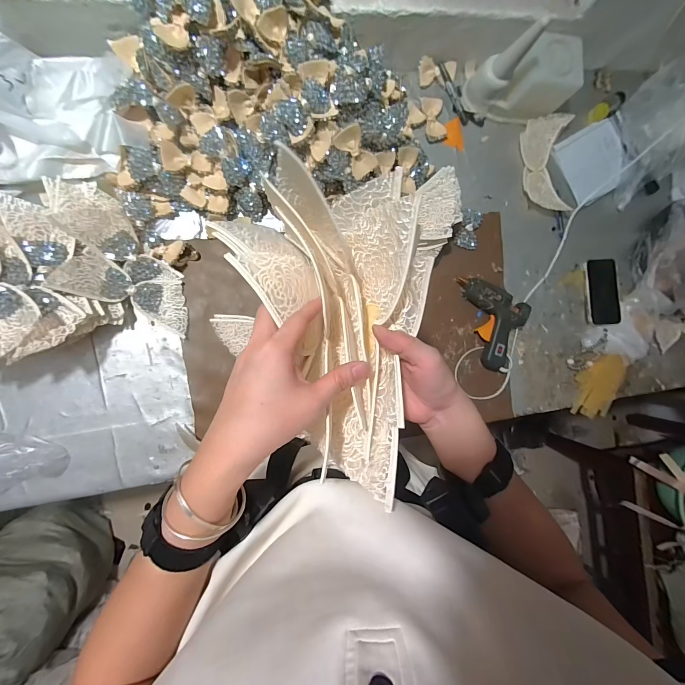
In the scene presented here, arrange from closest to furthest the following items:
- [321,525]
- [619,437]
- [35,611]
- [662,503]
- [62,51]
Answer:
[321,525]
[62,51]
[35,611]
[662,503]
[619,437]

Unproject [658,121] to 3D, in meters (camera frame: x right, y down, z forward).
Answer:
(0.725, -0.508, 0.735)

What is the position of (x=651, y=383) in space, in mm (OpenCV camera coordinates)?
(775, 103, 804)

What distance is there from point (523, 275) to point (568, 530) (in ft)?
4.383

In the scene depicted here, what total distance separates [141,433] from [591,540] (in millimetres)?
2052

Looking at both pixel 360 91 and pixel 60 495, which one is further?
pixel 60 495

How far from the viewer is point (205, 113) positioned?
55.9cm

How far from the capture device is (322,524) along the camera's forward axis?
292 millimetres

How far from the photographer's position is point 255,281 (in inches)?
10.91

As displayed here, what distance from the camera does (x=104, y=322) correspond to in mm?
558

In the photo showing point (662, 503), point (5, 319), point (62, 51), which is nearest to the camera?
point (5, 319)

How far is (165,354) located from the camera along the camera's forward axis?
61.8 centimetres

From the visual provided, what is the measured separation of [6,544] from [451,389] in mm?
1478

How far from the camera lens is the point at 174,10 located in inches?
18.59

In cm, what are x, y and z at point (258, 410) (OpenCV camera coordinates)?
(-6.1, 4.9, 23.3)

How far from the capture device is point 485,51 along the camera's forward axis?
0.687m

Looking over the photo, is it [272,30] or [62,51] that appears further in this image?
[62,51]

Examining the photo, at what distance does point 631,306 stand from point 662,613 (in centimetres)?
107.8

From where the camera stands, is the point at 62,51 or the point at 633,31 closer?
the point at 62,51

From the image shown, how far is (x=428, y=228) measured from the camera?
639 millimetres

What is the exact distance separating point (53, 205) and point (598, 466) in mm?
1756

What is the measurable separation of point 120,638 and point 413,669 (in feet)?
0.717

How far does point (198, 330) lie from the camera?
628 mm
